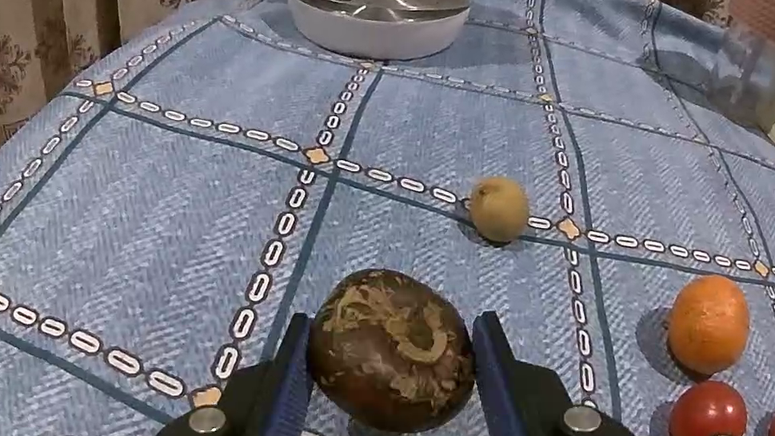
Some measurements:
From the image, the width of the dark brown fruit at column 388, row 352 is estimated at 4.1 cm.
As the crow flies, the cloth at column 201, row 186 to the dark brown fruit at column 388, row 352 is 13.3 cm.
